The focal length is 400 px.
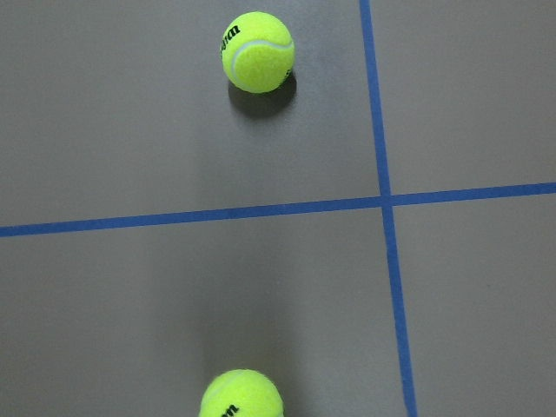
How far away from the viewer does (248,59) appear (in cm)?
33.9

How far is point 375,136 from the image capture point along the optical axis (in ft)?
1.25

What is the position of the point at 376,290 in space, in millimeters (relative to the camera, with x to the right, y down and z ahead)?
(89, 76, 363)

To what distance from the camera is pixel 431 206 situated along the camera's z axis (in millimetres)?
369

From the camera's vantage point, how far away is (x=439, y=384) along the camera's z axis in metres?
0.35

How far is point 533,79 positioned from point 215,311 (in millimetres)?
371

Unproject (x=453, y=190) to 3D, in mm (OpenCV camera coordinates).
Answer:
(162, -15, 370)

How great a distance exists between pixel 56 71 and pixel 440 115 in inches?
15.26

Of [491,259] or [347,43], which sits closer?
[491,259]

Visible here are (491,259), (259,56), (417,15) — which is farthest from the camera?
(417,15)

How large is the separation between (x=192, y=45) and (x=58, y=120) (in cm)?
15.5

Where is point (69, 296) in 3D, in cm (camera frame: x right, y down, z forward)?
(-19.8, 8.5, 38.1)

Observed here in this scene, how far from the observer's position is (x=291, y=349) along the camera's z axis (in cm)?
36.1

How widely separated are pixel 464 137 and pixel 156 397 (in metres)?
0.37

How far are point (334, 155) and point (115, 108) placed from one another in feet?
0.74

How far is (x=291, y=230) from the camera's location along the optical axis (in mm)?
375

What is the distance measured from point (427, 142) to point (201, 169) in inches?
8.56

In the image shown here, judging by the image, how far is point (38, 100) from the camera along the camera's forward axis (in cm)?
41.0

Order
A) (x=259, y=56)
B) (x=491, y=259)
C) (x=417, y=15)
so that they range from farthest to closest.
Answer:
(x=417, y=15), (x=491, y=259), (x=259, y=56)

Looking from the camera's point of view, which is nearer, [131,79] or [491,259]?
[491,259]

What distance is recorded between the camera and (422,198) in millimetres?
371

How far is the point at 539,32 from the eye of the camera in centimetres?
38.4
